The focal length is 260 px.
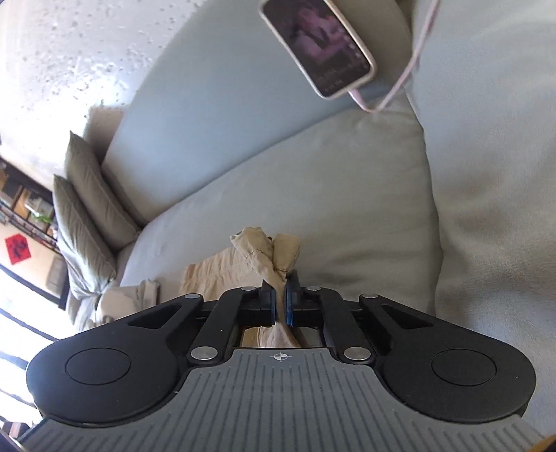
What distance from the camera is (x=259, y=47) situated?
297mm

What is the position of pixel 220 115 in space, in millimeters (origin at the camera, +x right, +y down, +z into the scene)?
(-109, -177, 405)

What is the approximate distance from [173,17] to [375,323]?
600 mm

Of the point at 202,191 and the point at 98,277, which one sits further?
the point at 98,277

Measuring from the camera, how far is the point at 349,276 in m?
0.193

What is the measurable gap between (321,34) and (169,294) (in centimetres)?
43.5

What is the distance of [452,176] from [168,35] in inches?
23.13

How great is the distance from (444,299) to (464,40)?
19.3 centimetres

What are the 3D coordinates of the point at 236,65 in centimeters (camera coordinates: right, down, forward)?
(-7.1, -22.8, 33.1)

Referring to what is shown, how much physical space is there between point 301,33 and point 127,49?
0.486m

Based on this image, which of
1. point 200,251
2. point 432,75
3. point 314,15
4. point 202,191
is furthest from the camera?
point 202,191

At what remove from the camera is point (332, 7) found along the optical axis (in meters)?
0.216

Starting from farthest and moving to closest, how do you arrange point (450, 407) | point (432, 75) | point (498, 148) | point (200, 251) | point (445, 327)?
point (200, 251)
point (432, 75)
point (498, 148)
point (445, 327)
point (450, 407)

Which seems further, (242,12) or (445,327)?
(242,12)

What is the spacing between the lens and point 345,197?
232mm

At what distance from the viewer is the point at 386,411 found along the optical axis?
3.8cm

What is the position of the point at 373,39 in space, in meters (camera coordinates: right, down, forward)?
(0.100, -0.204, 0.227)

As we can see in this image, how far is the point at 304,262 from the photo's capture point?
22.9cm

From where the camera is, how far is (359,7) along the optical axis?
0.693ft

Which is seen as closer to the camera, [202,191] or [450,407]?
[450,407]

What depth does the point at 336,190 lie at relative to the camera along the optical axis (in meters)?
0.244

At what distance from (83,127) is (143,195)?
428 millimetres

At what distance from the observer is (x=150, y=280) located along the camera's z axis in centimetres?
47.8
